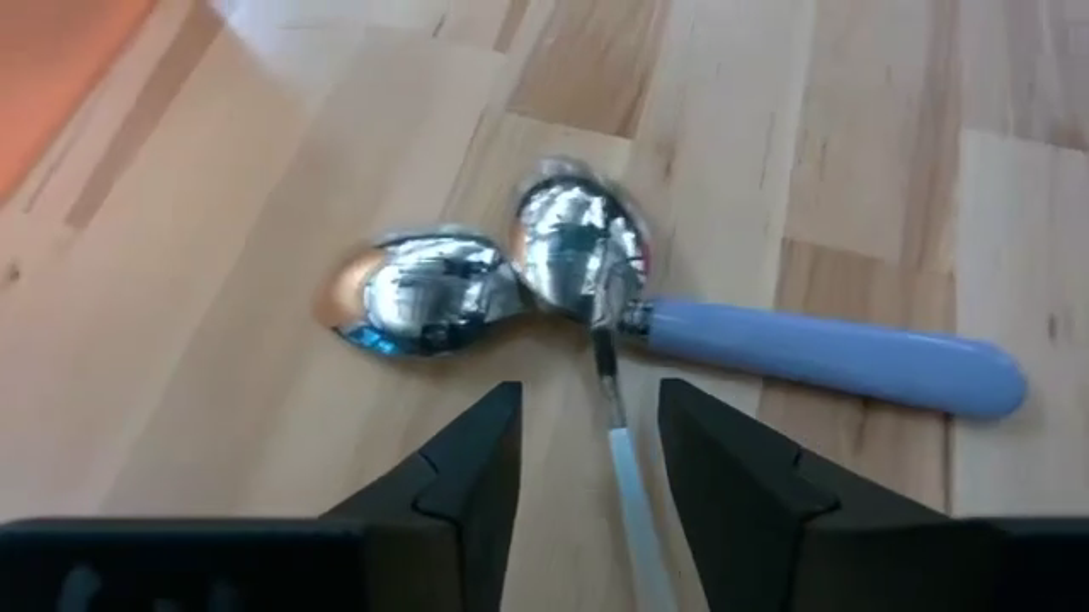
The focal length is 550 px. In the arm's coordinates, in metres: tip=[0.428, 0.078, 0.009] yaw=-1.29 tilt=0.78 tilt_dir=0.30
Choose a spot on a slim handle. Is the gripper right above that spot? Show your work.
Slim handle: at (616, 446)
Spot straight below the gripper: (594, 427)
Gap right in the image: about 0.005 m
Gap up in the image: about -0.005 m
Image right, in the arm's axes = (cos(yaw), sin(yaw)) = (cos(-1.29), sin(-1.29)) = (0.277, -0.961)
Image up, in the arm's axes = (-sin(yaw), cos(yaw)) = (0.961, 0.277)
Move = gap right * image right + gap up * image up = 0.005 * (0.277, -0.961) + (-0.005) * (0.961, 0.277) = (-0.003, -0.006) m
Target = tip + move = (0.428, 0.078) + (-0.003, -0.006) = (0.425, 0.072) m
Length of the move = sqrt((-0.003)^2 + (-0.006)^2) = 0.007 m
Lined up (within 0.02 m)? 0.007 < 0.02, so yes
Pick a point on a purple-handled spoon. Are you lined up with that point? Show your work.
Purple-handled spoon: at (817, 340)
Spot straight below the gripper: (594, 427)
Gap right in the image: about 0.051 m
Gap up in the image: about 0.018 m
Image right, in the arm's axes = (cos(yaw), sin(yaw)) = (cos(-1.29), sin(-1.29)) = (0.277, -0.961)
Image up, in the arm's axes = (-sin(yaw), cos(yaw)) = (0.961, 0.277)
Move = gap right * image right + gap up * image up = 0.051 * (0.277, -0.961) + 0.018 * (0.961, 0.277) = (0.031, -0.044) m
Target = tip + move = (0.428, 0.078) + (0.031, -0.044) = (0.459, 0.034) m
Length of the move = sqrt(0.031^2 + (-0.044)^2) = 0.054 m
Lined up (within 0.02 m)? 0.054 >= 0.02, so no
